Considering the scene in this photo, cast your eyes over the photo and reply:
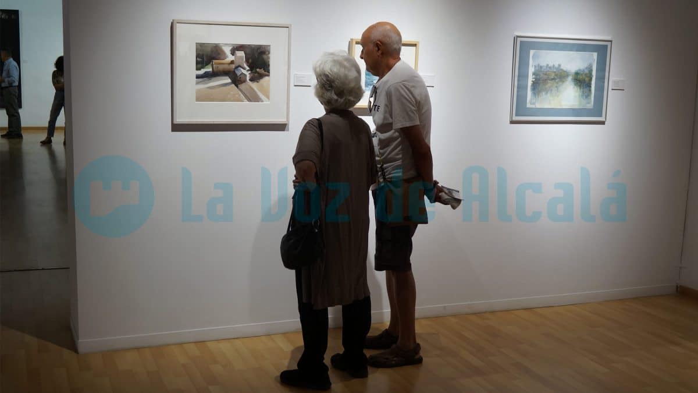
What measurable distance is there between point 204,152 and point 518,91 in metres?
2.07

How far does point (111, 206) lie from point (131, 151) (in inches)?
12.4

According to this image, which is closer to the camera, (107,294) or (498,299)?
(107,294)

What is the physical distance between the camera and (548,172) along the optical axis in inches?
187

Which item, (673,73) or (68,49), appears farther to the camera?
(673,73)

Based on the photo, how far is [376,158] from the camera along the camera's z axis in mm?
3586

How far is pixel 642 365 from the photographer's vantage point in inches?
150

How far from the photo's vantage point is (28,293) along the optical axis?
4.91 meters

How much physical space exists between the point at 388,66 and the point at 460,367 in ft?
5.36

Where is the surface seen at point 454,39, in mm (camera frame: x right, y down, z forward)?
(656, -977, 4348)

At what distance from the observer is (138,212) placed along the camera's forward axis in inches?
150

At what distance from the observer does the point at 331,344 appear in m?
4.04

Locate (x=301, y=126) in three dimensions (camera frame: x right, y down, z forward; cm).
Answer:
(-28, -41, 407)

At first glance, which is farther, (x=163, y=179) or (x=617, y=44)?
(x=617, y=44)

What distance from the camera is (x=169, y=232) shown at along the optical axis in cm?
389

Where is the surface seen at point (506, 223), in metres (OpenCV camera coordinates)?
(1.06, 0.18, 4.70)

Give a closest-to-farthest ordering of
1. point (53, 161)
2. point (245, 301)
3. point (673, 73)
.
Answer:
point (245, 301), point (673, 73), point (53, 161)

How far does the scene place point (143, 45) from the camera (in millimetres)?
3666

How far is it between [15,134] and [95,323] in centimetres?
920

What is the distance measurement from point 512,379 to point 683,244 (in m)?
2.45

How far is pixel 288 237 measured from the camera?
10.5 feet

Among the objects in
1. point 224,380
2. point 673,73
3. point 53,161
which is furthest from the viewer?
point 53,161

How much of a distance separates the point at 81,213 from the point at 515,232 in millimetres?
2749
